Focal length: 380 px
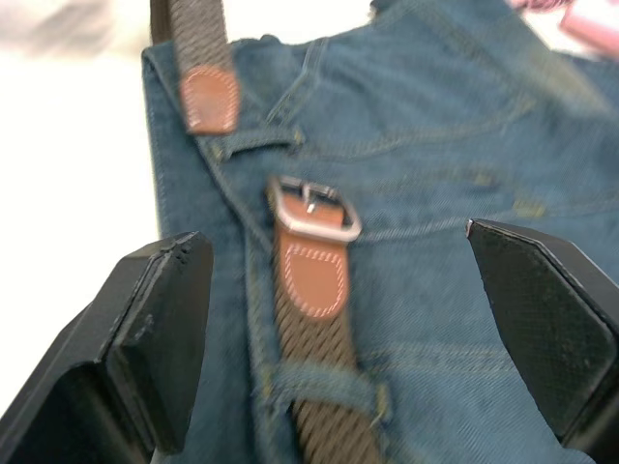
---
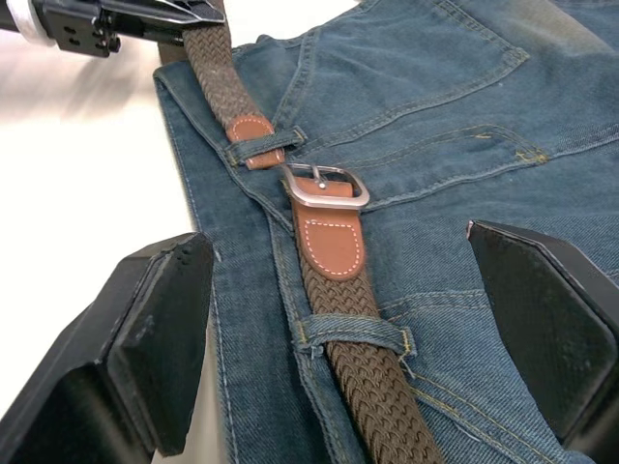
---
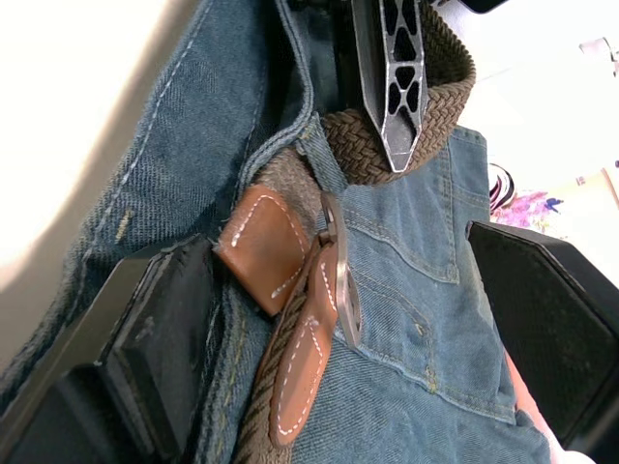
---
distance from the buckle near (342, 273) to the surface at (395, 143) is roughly 5.7 cm
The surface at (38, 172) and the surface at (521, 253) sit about 10.7 cm from each other.
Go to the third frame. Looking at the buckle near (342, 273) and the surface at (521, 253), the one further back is the buckle near (342, 273).
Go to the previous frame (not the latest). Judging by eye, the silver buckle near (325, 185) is 19.6 cm from the camera.
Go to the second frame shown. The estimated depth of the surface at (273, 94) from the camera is 27.6 cm.
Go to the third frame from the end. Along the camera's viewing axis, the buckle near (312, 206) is 18.1 cm out.
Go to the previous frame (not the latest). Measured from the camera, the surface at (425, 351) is 14.9 cm away.
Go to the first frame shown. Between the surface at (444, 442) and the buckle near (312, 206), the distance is 10.8 cm.
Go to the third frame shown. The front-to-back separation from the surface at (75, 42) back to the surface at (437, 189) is 20.9 cm.
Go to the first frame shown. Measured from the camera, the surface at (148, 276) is 6.9 cm away.
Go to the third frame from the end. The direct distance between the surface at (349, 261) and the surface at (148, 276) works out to 11.6 cm.
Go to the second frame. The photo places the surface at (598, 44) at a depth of 27.5 cm.
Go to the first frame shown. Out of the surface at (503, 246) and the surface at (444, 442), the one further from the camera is the surface at (444, 442).
